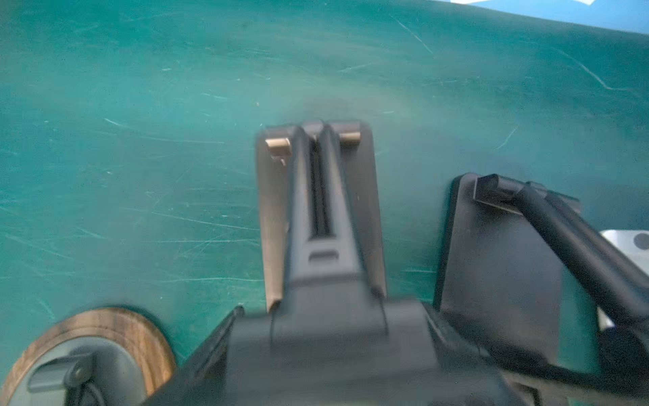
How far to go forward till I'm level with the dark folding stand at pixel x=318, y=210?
about 22 mm
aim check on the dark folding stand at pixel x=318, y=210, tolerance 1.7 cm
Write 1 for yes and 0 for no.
0
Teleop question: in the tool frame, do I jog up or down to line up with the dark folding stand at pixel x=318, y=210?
up
